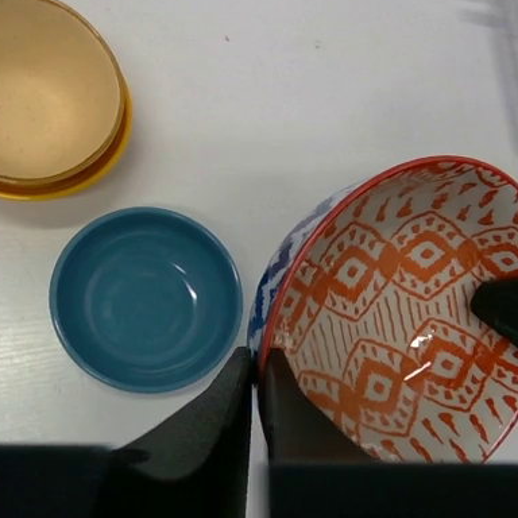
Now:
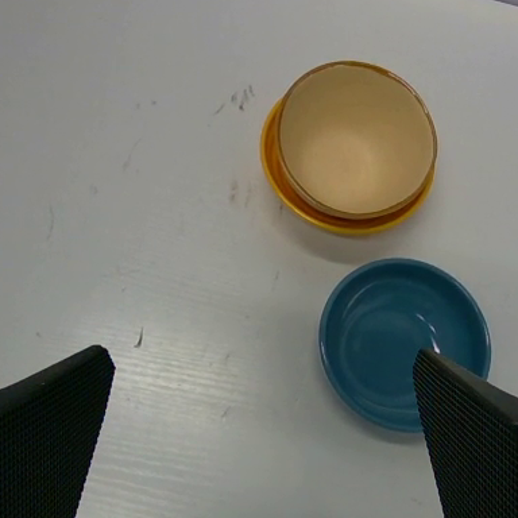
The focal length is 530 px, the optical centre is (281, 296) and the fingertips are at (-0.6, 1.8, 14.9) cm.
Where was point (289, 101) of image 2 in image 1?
out of view
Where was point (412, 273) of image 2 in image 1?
[139, 221]
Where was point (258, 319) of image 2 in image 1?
out of view
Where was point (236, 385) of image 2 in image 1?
out of view
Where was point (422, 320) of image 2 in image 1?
[167, 263]
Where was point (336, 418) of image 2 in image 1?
[109, 395]
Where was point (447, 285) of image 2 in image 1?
[179, 223]
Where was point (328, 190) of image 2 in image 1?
[17, 151]
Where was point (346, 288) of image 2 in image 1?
[68, 261]
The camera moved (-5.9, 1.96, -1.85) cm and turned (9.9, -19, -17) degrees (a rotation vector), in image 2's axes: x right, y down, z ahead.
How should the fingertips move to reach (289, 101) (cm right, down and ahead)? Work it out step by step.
Same point in image 1: out of view, so can't triangulate
Depth by eye ≈ 35.0 cm
Right of the camera = (x - centre x) * depth / focal length = (289 - 281) * 35.0 / 530 = 0.5 cm
Down from the camera = (y - centre y) * depth / focal length = (101 - 296) * 35.0 / 530 = -12.9 cm
From the fingertips = (right, down, depth) - fingertips = (0.5, -12.9, 35.0) - (-0.6, 1.8, 14.9) = (1.1, -14.7, 20.1) cm
Between the fingers? no
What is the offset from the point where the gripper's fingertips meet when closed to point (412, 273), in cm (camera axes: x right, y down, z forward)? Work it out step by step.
Same point in image 1: (139, 221)
Lens distortion: small
Without the rotation = (139, 221) rotated by (-9.9, 19, 17) degrees = (330, 302)
Parallax in x = 330 - 412 = -82 px
Pixels from centre = 330 - 281 = 49 px
Depth = (focal length * move right - pixels from centre * move ahead) / parallax = (530 * (-5.9) - 49 * (-1.85)) / (-82) = (-3127 - (-90.65)) / (-82) = -3036.35 / (-82) = 37.0 cm
Right of the camera = (x - centre x) * depth / focal length = (412 - 281) * 37.0 / 530 = 9.1 cm
Down from the camera = (y - centre y) * depth / focal length = (273 - 296) * 37.0 / 530 = -1.6 cm
From the fingertips = (right, down, depth) - fingertips = (9.1, -1.6, 37.0) - (-0.6, 1.8, 14.9) = (9.7, -3.4, 22.1) cm
Between the fingers? no
